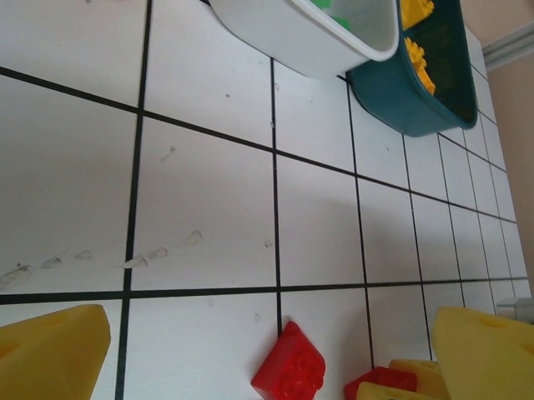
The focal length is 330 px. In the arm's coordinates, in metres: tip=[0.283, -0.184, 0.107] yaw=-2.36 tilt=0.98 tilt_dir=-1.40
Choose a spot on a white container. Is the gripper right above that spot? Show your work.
White container: at (295, 32)
Spot straight below the gripper: (142, 312)
Error right in the picture ~ 0.069 m
Error up in the picture ~ 0.181 m
Picture right, in the arm's axes = (cos(yaw), sin(yaw)) = (cos(-2.36), sin(-2.36)) = (-0.710, -0.704)
Picture up, in the arm's axes = (-sin(yaw), cos(yaw)) = (0.704, -0.710)
Move = error right * picture right + error up * picture up = 0.069 * (-0.710, -0.704) + 0.181 * (0.704, -0.710) = (0.078, -0.177) m
Target = tip + move = (0.283, -0.184) + (0.078, -0.177) = (0.361, -0.361) m
Distance to move = sqrt(0.078**2 + (-0.177)**2) = 0.193 m
Lined up (within 0.02 m)? 0.193 >= 0.02, so no
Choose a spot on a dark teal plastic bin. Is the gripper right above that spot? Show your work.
Dark teal plastic bin: at (388, 87)
Spot straight below the gripper: (142, 312)
Error right in the picture ~ 0.189 m
Error up in the picture ~ 0.194 m
Picture right, in the arm's axes = (cos(yaw), sin(yaw)) = (cos(-2.36), sin(-2.36)) = (-0.710, -0.704)
Picture up, in the arm's axes = (-sin(yaw), cos(yaw)) = (0.704, -0.710)
Move = error right * picture right + error up * picture up = 0.189 * (-0.710, -0.704) + 0.194 * (0.704, -0.710) = (0.002, -0.271) m
Target = tip + move = (0.283, -0.184) + (0.002, -0.271) = (0.285, -0.455) m
Distance to move = sqrt(0.002**2 + (-0.271)**2) = 0.271 m
Lined up (within 0.02 m)? 0.271 >= 0.02, so no
